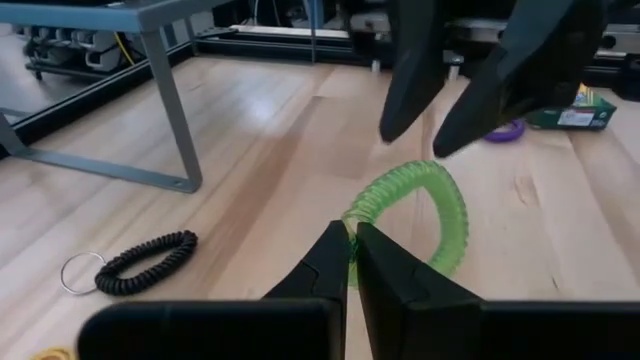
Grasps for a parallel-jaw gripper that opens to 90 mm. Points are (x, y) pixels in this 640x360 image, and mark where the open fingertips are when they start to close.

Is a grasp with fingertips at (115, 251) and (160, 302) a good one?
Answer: Yes

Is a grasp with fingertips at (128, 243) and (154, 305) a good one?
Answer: Yes

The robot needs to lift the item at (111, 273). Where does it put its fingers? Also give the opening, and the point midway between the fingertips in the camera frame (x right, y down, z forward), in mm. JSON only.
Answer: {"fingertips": [[121, 245], [179, 292]], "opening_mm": 65, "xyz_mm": [-113, 54, 208]}

